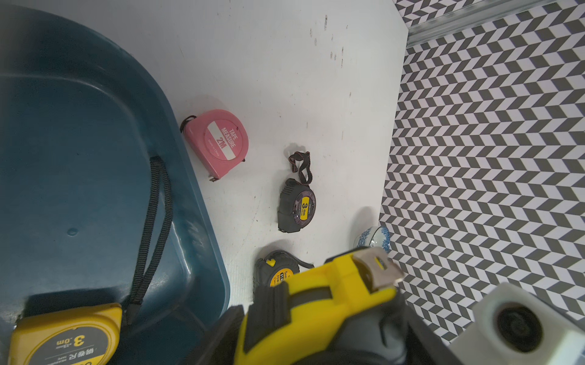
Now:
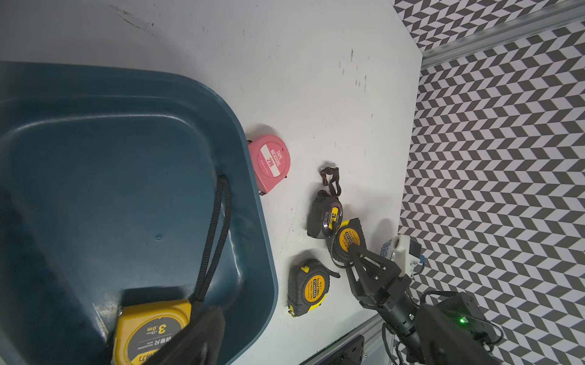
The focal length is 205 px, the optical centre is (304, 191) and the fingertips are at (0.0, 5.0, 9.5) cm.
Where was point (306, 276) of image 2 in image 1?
[272, 270]
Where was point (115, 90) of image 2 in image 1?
out of view
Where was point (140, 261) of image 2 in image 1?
[48, 261]
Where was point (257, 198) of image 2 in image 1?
[194, 184]
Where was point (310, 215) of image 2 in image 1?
[278, 206]
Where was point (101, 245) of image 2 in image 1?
out of view
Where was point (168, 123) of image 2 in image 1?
[74, 88]
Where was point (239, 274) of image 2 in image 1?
[188, 271]
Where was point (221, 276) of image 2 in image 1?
[166, 273]
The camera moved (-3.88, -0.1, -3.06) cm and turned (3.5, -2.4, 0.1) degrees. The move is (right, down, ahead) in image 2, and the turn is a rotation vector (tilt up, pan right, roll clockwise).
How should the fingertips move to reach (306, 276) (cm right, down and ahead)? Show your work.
Same point in image 1: (272, 270)
Lens distortion: small
Without the rotation = (272, 270) rotated by (-3.5, 2.4, -0.1) degrees = (280, 284)
Shift in x = 280 − 306 = -26 px
Pixels from centre = 280 − 304 = -24 px
Depth = (focal length × move right − pixels from centre × move ahead) / shift = (205 × (-3.88) − (-24) × (-3.06)) / (-26) = (-795.4 − 73.44) / (-26) = -868.84 / (-26) = 33.4 cm
Right of the camera ≈ 0.3 cm
Down from the camera ≈ 12.9 cm
From the fingertips = (right, down, depth) − fingertips = (0.3, 12.9, 33.4) − (0.0, 5.0, 9.5) = (0.3, 7.9, 23.9) cm
Between the fingers? no
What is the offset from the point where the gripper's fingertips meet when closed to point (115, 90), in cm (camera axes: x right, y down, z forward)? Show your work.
Same point in image 1: out of view, so can't triangulate
Depth by eye ≈ 14.3 cm
Right of the camera ≈ -13.2 cm
Down from the camera ≈ -6.7 cm
From the fingertips = (right, down, depth) − fingertips = (-13.2, -6.7, 14.3) − (0.0, 5.0, 9.5) = (-13.2, -11.7, 4.8) cm
Between the fingers? no
